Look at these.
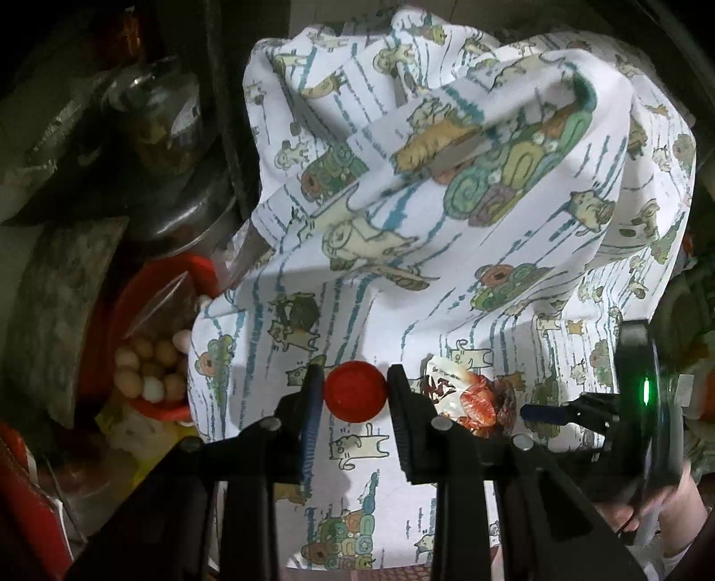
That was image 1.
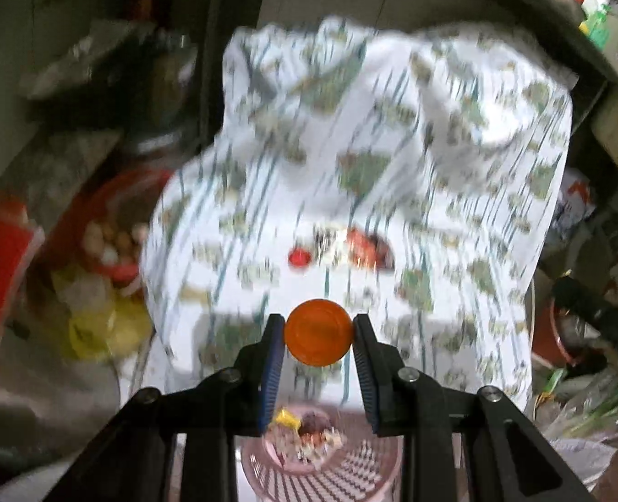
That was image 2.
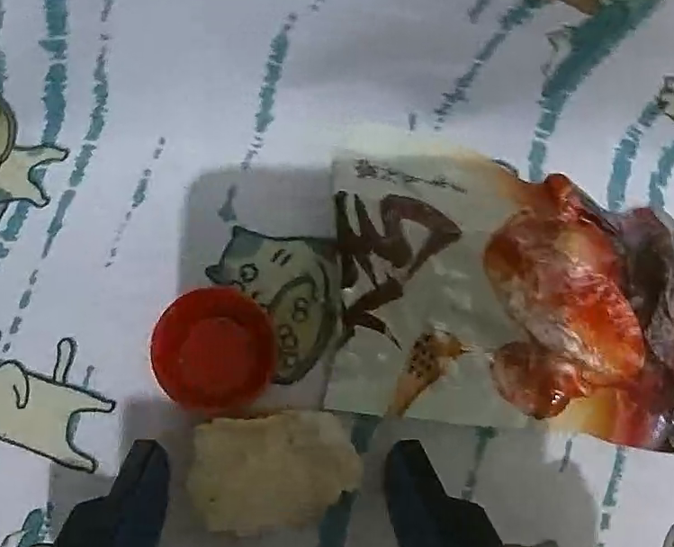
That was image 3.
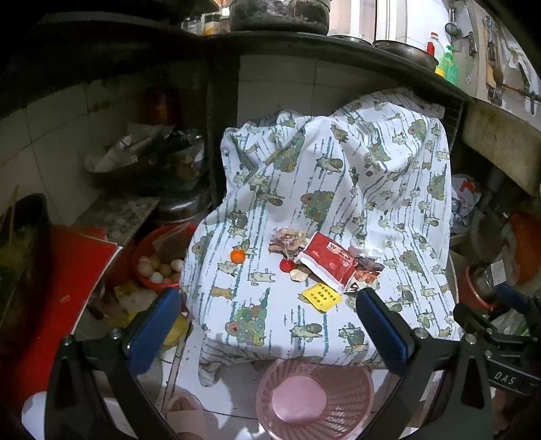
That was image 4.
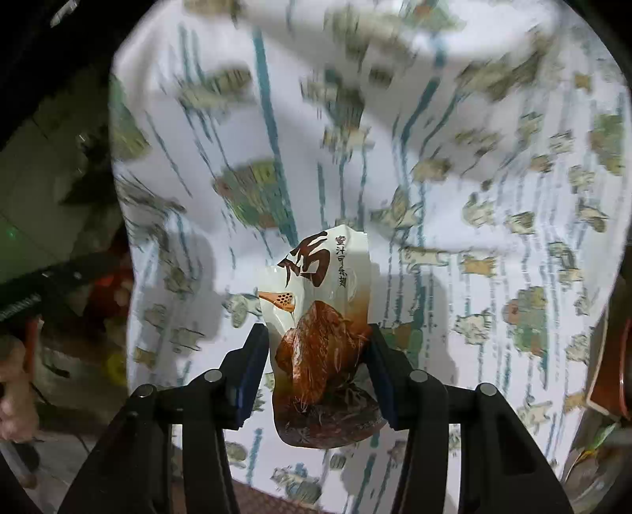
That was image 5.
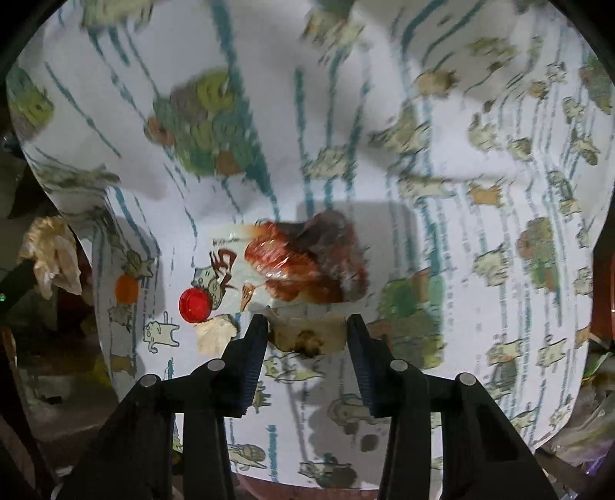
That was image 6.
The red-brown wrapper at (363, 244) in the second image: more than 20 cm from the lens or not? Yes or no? yes
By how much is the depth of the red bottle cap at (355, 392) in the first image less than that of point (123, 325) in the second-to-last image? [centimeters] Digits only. 32.9
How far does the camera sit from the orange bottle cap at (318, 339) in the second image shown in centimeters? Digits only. 11.9
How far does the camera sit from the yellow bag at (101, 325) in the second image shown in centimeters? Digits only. 34.7
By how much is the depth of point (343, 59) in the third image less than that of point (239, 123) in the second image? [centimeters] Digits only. 30.6
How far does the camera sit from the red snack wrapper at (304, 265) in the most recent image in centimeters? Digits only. 16.2
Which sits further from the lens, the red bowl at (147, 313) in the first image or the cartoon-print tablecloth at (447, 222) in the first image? red bowl
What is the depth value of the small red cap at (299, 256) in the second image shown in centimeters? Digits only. 36.1
